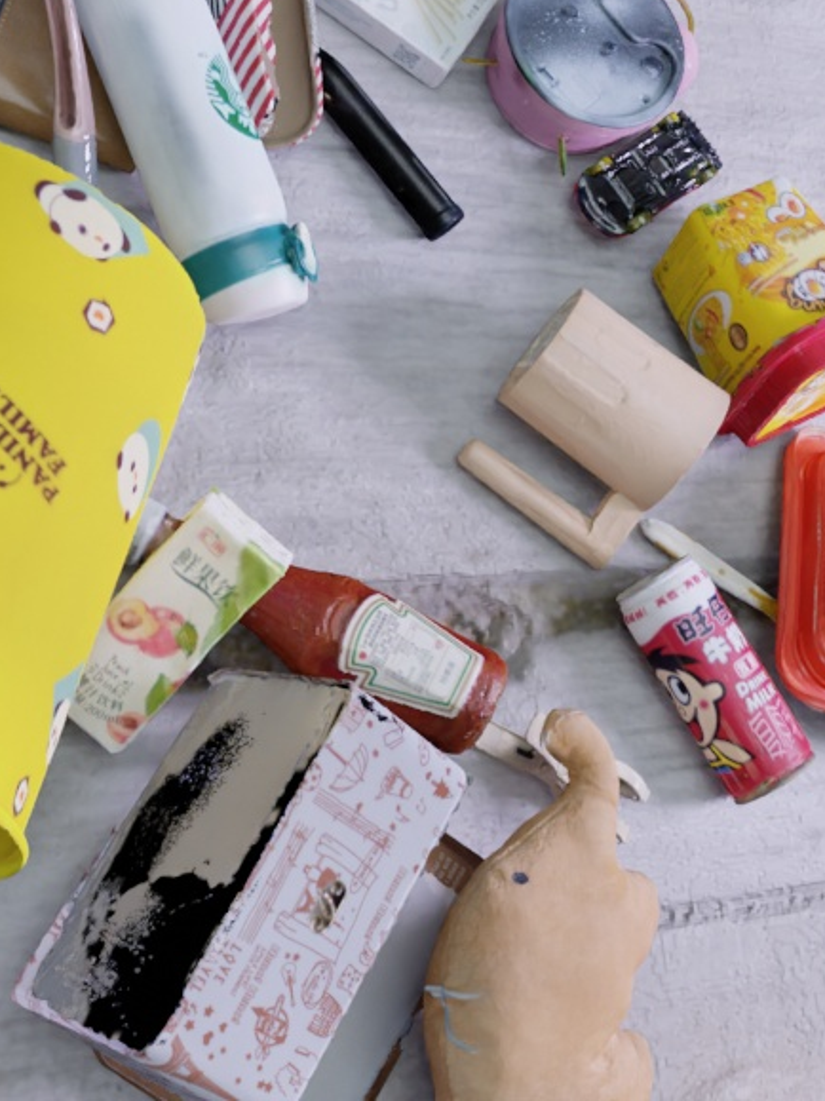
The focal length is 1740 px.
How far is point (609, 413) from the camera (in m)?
0.934
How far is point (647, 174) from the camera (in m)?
1.046
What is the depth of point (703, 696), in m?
0.942
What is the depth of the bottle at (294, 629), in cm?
87.8
